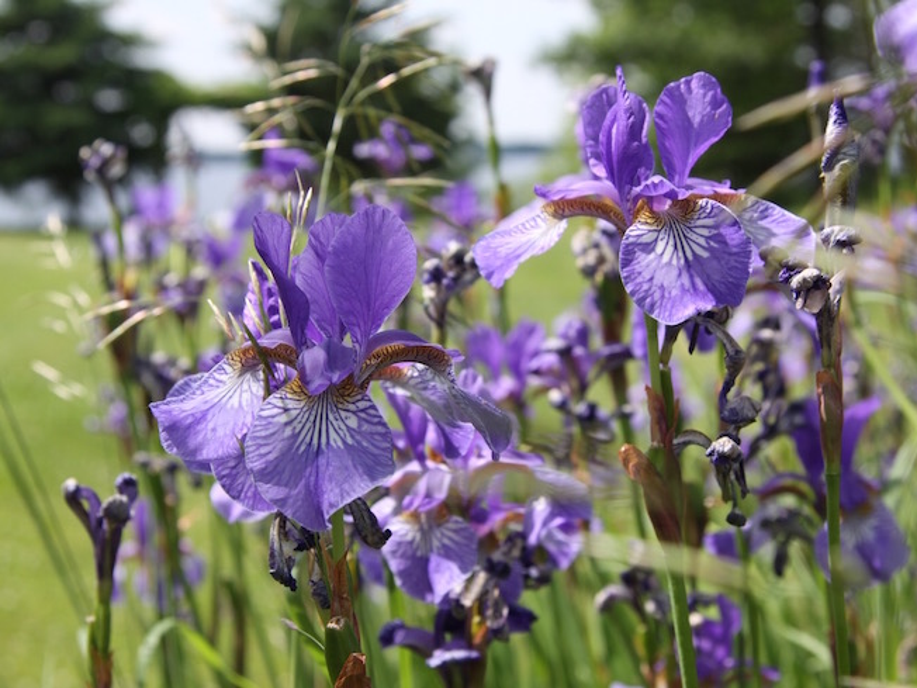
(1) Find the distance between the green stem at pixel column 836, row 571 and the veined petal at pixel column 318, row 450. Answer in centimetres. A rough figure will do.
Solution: 12
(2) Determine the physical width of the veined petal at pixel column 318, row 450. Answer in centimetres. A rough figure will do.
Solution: 3
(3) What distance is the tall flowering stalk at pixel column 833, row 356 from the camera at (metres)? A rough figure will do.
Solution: 0.36
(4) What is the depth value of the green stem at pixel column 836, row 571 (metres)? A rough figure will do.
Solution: 0.36
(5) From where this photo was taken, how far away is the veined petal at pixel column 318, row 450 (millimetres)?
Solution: 330
